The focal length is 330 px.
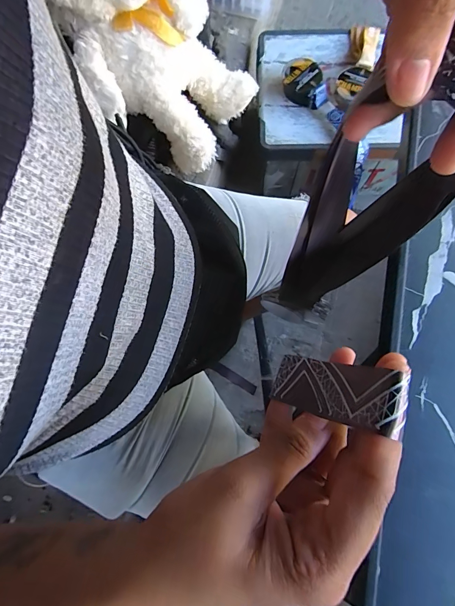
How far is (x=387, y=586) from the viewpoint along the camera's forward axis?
198 mm

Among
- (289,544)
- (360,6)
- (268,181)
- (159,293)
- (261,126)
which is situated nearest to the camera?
(289,544)

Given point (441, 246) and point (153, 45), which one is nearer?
point (441, 246)

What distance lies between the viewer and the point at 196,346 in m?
0.40

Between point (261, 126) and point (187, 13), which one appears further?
point (261, 126)

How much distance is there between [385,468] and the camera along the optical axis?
0.404 ft

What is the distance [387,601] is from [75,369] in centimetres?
23.1

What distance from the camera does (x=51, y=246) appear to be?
0.16 m

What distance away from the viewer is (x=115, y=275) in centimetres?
23.1

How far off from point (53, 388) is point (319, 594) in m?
0.16

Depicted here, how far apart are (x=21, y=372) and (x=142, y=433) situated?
0.909ft

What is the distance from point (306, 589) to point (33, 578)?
153mm

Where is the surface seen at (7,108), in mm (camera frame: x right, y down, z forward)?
(-85, -75, 129)

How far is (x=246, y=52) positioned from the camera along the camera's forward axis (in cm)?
71.4

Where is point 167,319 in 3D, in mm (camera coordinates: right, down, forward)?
(-53, 15, 296)

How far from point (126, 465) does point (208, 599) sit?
288mm

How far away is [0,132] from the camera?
0.422ft

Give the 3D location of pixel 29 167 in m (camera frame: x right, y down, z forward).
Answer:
(-0.083, -0.057, 0.140)

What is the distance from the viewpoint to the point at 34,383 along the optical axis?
0.17 meters

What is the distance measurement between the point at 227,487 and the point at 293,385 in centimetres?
5.9

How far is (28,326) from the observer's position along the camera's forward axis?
0.16 meters

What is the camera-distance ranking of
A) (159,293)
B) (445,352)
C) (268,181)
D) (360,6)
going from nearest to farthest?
(445,352) → (159,293) → (268,181) → (360,6)

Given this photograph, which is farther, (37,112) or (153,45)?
(153,45)
